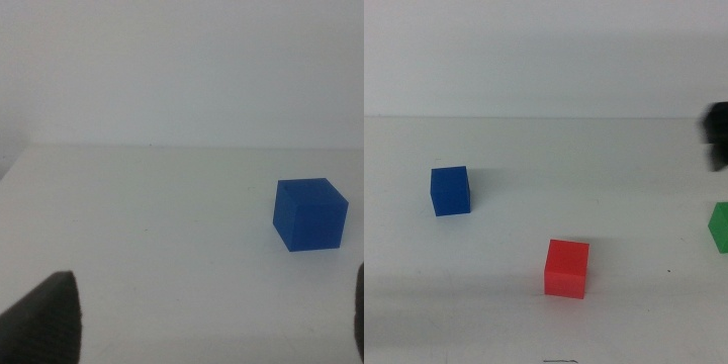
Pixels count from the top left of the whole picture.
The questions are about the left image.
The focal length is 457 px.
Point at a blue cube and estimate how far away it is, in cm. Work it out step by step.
Position in the image: (311, 213)
Endpoints: (274, 214), (346, 214)
Span in the image = 346 - 274 = 72 px
Actual span ≈ 7.2 cm
Distance from the camera = focal length · actual span / span in the image = 457 · 7.2 / 72 = 45.7 cm
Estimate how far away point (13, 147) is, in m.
0.664
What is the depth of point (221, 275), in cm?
41.1
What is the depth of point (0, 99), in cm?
62.9
